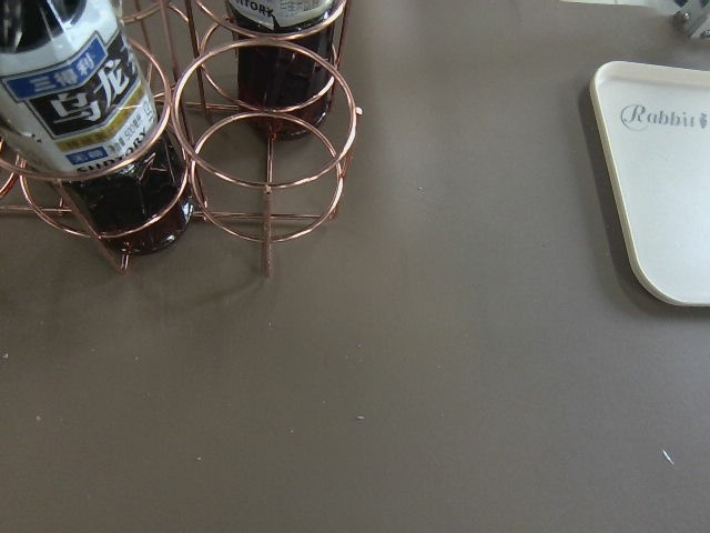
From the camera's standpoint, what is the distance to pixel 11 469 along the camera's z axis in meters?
0.275

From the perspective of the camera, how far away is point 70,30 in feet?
0.550

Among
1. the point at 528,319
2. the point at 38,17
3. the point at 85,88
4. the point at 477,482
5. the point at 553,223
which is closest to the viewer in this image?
the point at 38,17

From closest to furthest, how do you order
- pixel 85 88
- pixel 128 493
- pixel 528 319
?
pixel 85 88, pixel 128 493, pixel 528 319

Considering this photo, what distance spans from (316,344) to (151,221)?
0.122m

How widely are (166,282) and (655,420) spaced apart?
0.332 metres

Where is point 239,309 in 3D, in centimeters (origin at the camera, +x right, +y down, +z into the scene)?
(-7.4, 2.5, 32.6)

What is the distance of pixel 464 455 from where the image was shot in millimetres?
315

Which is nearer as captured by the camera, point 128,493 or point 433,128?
point 128,493

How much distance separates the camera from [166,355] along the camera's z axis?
0.309m

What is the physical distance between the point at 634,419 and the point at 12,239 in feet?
1.361

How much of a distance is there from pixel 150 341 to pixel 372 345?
5.35 inches

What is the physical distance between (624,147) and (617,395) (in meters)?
0.207

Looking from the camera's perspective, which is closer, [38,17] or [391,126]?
[38,17]

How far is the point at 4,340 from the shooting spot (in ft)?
0.976

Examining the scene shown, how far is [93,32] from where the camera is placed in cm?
17.4

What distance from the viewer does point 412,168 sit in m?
0.385

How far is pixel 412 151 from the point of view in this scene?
0.391 meters

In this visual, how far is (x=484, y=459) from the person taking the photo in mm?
317

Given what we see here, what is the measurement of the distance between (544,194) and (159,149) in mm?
280

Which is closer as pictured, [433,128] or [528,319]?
[528,319]

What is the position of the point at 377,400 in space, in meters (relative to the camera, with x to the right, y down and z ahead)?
(0.014, 0.081, 0.319)

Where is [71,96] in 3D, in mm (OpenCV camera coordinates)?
(-100, -61, 182)
